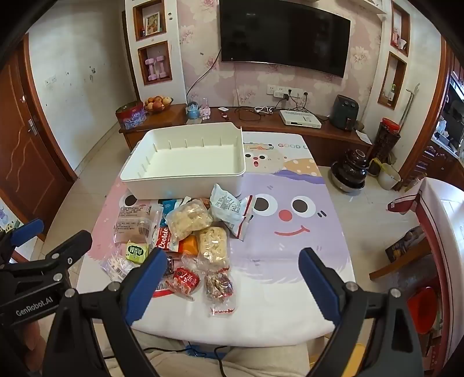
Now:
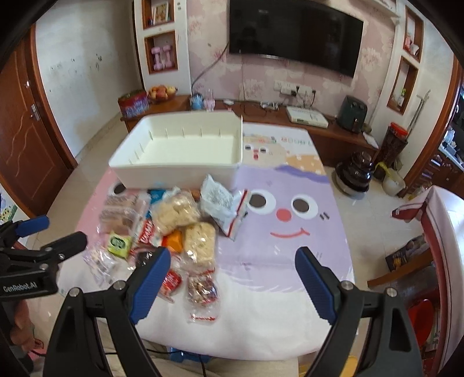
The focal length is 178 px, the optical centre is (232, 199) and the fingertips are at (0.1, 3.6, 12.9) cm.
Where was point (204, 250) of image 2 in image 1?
[218, 250]
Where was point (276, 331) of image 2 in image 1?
[287, 317]
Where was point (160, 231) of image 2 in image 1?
[177, 237]
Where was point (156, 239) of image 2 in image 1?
[173, 245]
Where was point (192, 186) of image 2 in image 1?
[201, 195]
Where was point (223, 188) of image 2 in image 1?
[230, 195]
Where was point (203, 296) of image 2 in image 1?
[221, 291]
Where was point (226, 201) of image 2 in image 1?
[234, 206]
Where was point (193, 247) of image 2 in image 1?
[208, 249]
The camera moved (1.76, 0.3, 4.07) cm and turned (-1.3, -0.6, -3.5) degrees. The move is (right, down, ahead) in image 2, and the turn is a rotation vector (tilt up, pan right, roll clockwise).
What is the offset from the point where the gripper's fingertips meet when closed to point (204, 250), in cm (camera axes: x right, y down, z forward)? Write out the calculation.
In image 1: (218, 250)
Lens distortion: small
Corrected for the turn = (218, 250) rotated by (1.3, 0.6, 3.5) degrees = (217, 245)
Parallax in x = 217 - 204 = 13 px
Pixels from centre = 217 - 232 = -15 px
Depth = (focal length * move right - pixels from centre * move ahead) / parallax = (178 * 1.76 - (-15) * 4.07) / 13 = (313.28 - (-61.05)) / 13 = 374.33 / 13 = 28.8 cm
Right of the camera: about -4.8 cm
Down from the camera: about 8.5 cm
Offset = (right, down, depth) - fingertips = (-4.8, 8.5, 28.8) - (0.1, 3.6, 12.9) = (-4.9, 4.9, 15.9) cm
Between the fingers? no
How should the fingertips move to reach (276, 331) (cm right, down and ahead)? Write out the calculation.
In image 1: (287, 317)
Lens distortion: too large to triangulate
Depth by eye: about 21.9 cm
Right of the camera: about 7.0 cm
Down from the camera: about 20.9 cm
Offset = (right, down, depth) - fingertips = (7.0, 20.9, 21.9) - (0.1, 3.6, 12.9) = (6.9, 17.3, 9.0) cm
Between the fingers? no
